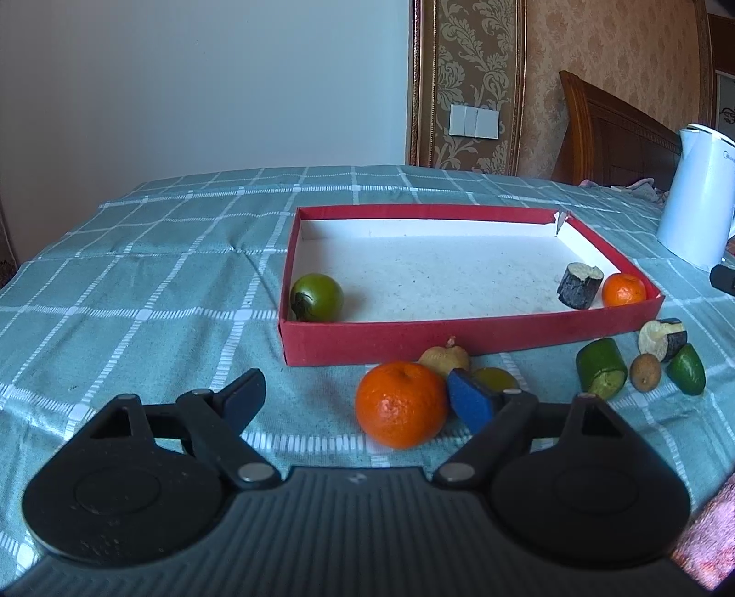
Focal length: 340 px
Using depth, how far is the point at (102, 120) from the point at (179, 67)? No need to be exact.
=> 25 cm
Using depth, how far is the point at (374, 453) from the point at (604, 442)? No need to be exact.
=> 11 cm
Using depth, how far is the point at (401, 345) from the point at (585, 358)? No need to be exact.
=> 12 cm
how about the point at (585, 358), is it farther than 10 cm from the camera
=> Yes
Which is farther from the spot the photo was taken from, the point at (431, 334) or the point at (604, 442)?
=> The point at (431, 334)
Check: the point at (102, 120) nearer than 30 cm to camera?
=> No
is the point at (374, 453) further away than 6.7 cm from cam
=> Yes
